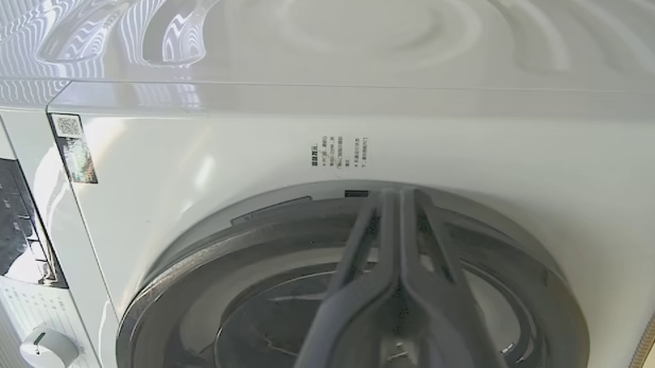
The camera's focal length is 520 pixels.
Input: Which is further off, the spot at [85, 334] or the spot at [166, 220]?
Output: The spot at [85, 334].
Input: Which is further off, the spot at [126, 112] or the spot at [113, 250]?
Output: The spot at [113, 250].
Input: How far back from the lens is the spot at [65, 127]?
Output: 40.1 cm.
